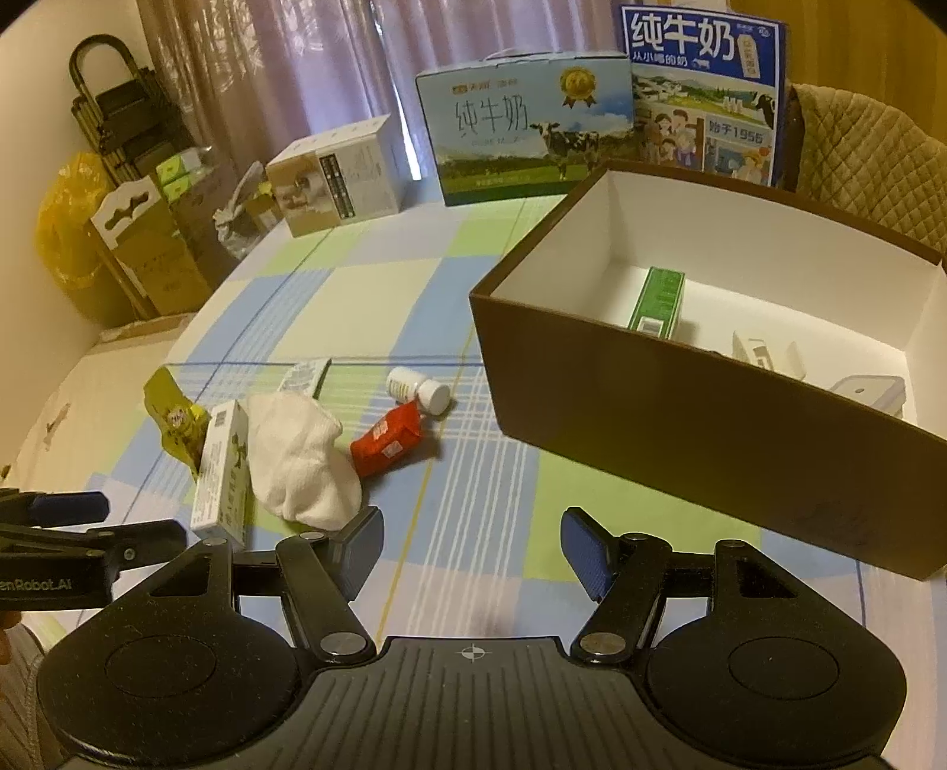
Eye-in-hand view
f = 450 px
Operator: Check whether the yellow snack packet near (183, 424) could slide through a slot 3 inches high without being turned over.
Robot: No.
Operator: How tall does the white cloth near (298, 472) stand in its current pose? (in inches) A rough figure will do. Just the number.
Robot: 3
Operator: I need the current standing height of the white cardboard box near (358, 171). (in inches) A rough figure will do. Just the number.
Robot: 5
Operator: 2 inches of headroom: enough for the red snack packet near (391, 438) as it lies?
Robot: Yes.
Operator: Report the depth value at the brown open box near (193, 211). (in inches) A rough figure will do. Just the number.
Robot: 39
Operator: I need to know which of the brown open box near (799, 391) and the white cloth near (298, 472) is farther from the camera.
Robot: white cloth
